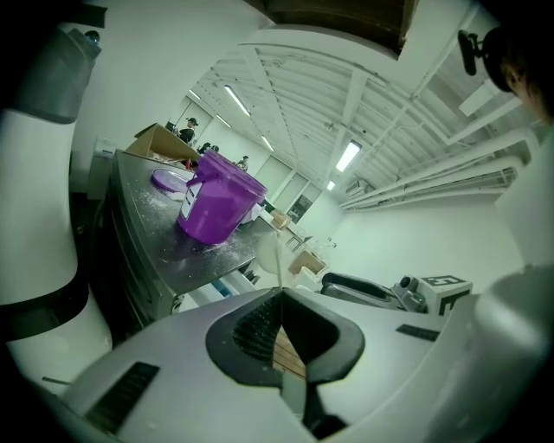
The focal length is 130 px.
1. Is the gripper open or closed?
The gripper looks partly open, with a gap between its black fingers.
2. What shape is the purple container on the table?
It is roughly cylindrical, like a round tub.
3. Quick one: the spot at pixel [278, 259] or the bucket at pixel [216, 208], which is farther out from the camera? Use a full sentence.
Between the bucket at pixel [216, 208] and the spot at pixel [278, 259], the greater distance from the camera belongs to the bucket.
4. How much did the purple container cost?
Can't tell from the photo.
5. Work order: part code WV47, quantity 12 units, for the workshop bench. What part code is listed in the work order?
The part code listed is WV47.
